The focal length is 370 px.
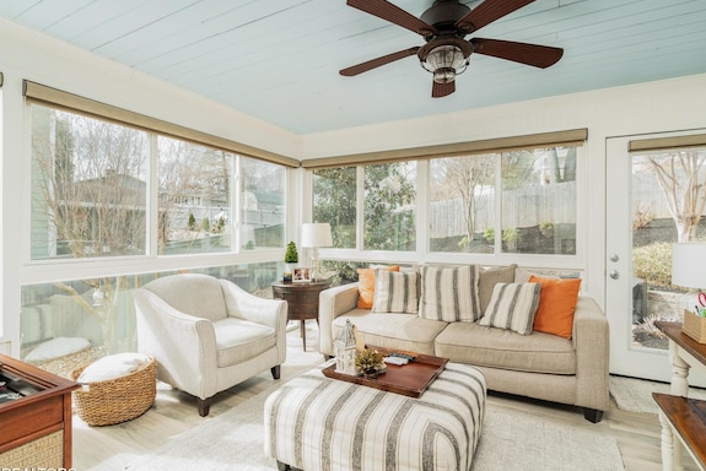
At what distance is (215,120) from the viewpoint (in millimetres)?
3587

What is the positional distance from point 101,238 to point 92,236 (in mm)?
58

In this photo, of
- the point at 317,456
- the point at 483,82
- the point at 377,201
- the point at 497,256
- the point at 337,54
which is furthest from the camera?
the point at 377,201

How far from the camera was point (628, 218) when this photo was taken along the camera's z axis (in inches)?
122

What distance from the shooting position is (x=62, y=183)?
8.55 ft

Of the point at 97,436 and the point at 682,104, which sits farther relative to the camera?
the point at 682,104

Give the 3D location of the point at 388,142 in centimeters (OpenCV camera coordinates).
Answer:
(41, -106, 417)

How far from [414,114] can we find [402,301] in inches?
76.0

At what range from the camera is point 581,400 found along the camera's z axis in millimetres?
2327

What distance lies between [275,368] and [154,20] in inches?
100

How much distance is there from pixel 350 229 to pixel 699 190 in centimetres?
327

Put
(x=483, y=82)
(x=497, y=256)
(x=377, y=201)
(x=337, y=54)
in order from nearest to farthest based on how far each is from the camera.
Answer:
(x=337, y=54) → (x=483, y=82) → (x=497, y=256) → (x=377, y=201)

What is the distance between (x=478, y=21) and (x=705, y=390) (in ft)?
10.7

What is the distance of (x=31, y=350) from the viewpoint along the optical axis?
2442mm

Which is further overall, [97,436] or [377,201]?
[377,201]

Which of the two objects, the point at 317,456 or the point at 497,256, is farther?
the point at 497,256

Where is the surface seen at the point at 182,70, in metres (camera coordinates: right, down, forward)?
(-1.29, -1.25, 2.79)

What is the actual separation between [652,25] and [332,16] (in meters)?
1.86

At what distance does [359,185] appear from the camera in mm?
4477

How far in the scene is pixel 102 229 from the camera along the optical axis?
9.20ft

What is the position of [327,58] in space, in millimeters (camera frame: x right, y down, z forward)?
(-179, -1239, 2556)

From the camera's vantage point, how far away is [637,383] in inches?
116

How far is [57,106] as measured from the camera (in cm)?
245
